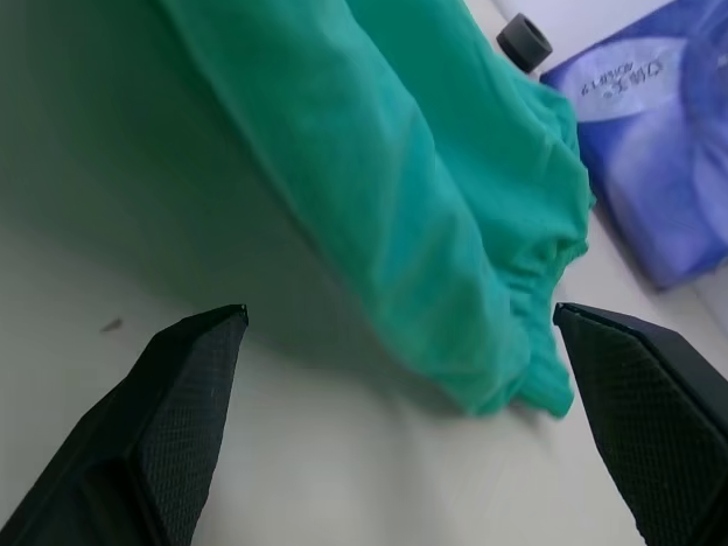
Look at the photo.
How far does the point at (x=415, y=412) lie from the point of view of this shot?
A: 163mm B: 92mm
A
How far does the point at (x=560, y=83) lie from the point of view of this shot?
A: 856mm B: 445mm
B
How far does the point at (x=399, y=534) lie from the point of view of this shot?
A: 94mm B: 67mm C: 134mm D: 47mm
C
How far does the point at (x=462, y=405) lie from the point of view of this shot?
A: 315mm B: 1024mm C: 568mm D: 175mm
D
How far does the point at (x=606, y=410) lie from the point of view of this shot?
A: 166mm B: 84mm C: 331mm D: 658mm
B
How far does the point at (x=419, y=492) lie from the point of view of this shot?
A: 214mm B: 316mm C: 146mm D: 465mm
C
